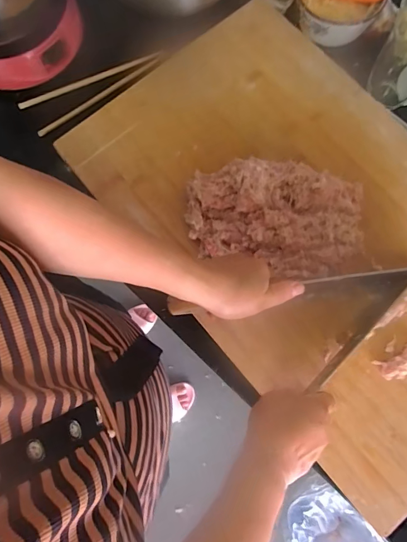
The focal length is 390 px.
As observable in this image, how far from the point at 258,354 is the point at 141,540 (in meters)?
0.27

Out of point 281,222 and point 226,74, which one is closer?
point 281,222

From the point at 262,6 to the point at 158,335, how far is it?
2.859ft

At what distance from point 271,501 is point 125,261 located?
0.708 feet

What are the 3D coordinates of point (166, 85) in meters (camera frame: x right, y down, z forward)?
(-0.055, -0.267, 0.556)

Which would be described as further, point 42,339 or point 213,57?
point 213,57

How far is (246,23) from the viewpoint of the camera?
0.57 meters

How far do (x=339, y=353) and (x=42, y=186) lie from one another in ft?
1.26

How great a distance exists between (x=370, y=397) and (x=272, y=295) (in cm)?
20.6

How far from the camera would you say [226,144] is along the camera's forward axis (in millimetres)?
541

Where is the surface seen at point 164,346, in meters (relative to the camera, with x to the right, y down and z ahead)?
(-0.123, 0.232, 1.182)

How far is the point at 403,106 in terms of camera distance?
57.2 cm

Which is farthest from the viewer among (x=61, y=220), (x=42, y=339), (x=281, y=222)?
(x=281, y=222)

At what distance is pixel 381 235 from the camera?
0.51 metres

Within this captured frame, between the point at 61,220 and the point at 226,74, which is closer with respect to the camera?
the point at 61,220

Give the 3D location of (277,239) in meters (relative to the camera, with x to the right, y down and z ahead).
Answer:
(0.090, -0.039, 0.478)

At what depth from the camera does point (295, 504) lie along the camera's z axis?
20.32 inches

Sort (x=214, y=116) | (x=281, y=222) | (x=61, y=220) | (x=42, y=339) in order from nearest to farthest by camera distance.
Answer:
1. (x=42, y=339)
2. (x=61, y=220)
3. (x=281, y=222)
4. (x=214, y=116)

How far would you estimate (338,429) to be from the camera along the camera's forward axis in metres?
0.46

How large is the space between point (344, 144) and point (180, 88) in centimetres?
24.4

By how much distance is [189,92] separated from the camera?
0.55 meters

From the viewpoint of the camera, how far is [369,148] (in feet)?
1.76

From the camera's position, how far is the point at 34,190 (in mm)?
263
